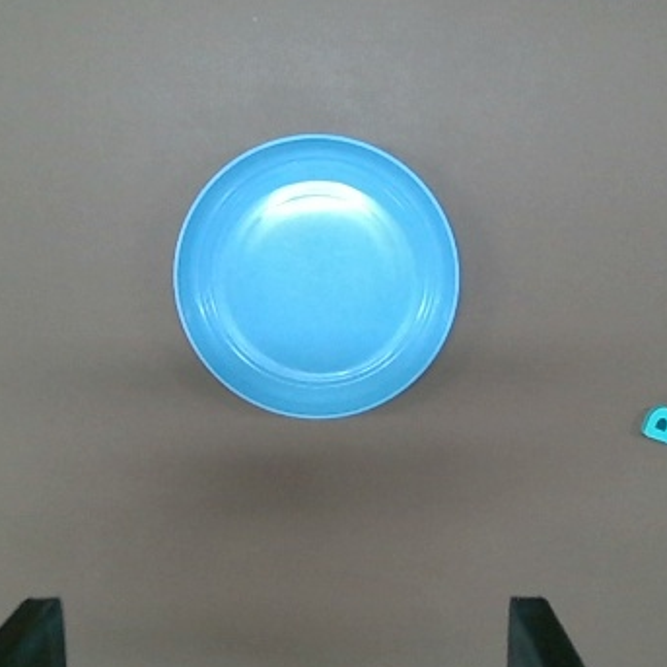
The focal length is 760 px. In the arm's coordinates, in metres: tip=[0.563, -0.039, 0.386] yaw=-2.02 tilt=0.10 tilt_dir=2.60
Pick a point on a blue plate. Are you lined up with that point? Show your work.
Blue plate: pixel (315, 279)
Spot straight below the gripper: (327, 314)
Gap right in the image ≈ -0.008 m
Gap up in the image ≈ 0.026 m
Image right, in the arm's axes = (cos(yaw), sin(yaw)) = (cos(-2.02), sin(-2.02)) = (-0.434, -0.901)
Image up, in the arm's axes = (-sin(yaw), cos(yaw)) = (0.901, -0.434)
Move = gap right × image right + gap up × image up = -0.008 × (-0.434, -0.901) + 0.026 × (0.901, -0.434) = (0.027, -0.004) m
New position = tip + move = (0.563, -0.039) + (0.027, -0.004) = (0.590, -0.043) m
Distance to move = √(0.027² + (-0.004)²) = 0.027 m
Lined up (within 0.02 m)? 0.027 ≥ 0.02, so no
